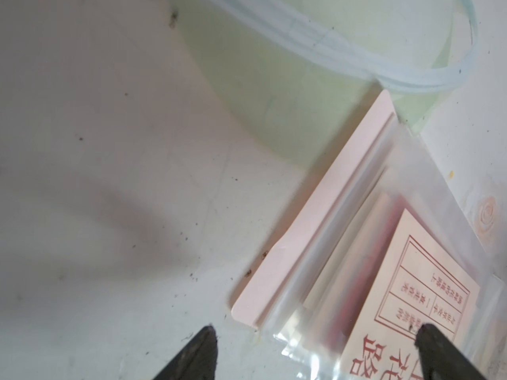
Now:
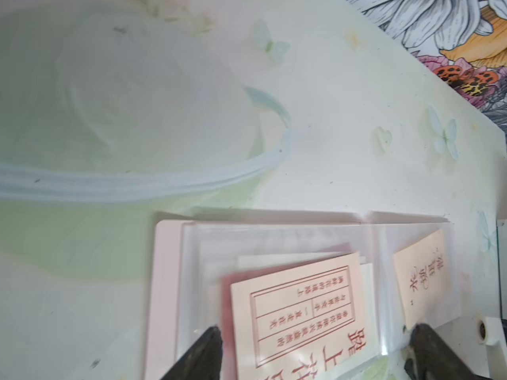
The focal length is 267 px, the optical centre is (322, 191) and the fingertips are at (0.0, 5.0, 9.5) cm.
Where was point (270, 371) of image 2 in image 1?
[379, 337]
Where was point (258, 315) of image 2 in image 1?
[402, 265]
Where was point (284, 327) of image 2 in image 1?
[408, 301]
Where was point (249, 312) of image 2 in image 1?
[400, 254]
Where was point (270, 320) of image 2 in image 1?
[405, 280]
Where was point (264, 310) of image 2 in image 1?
[407, 264]
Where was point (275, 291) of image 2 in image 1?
[423, 255]
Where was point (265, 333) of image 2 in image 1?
[396, 291]
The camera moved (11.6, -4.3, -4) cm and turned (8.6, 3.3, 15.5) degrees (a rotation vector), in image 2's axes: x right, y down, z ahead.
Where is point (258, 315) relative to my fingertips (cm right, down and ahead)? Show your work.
Match in image 1: (402, 265)
Lens distortion: small
With the camera's turn undone = (402, 265) rotated by (-8.6, -3.3, -15.5) degrees = (412, 285)
Parallax in x = 412 − 258 = 154 px
Pixels from centre = 412 − 322 = 90 px
Depth = (focal length × move right − pixels from centre × move ahead) / parallax = (267 × 11.6 − 90 × (-4)) / 154 = (3097.2 − (-360)) / 154 = 3457.2 / 154 = 22.4 cm
Right of the camera ≈ -5.3 cm
Down from the camera ≈ 9.8 cm
Offset = (right, down, depth) − fingertips = (-5.3, 9.8, 22.4) − (0.0, 5.0, 9.5) = (-5.3, 4.8, 12.9) cm
If I closed now, would that point be between the fingertips? no
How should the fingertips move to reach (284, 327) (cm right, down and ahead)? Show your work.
Match in image 1: (408, 301)
Lens distortion: small
With the camera's turn undone = (408, 301) rotated by (-8.6, -3.3, -15.5) degrees = (430, 321)
Parallax in x = 430 − 284 = 146 px
Pixels from centre = 430 − 322 = 108 px
Depth = (focal length × move right − pixels from centre × move ahead) / parallax = (267 × 11.6 − 108 × (-4)) / 146 = (3097.2 − (-432)) / 146 = 3529.2 / 146 = 24.2 cm
Right of the camera ≈ -3.4 cm
Down from the camera ≈ 11.6 cm
Offset = (right, down, depth) − fingertips = (-3.4, 11.6, 24.2) − (0.0, 5.0, 9.5) = (-3.4, 6.6, 14.7) cm
If I closed now, would that point be between the fingertips? no
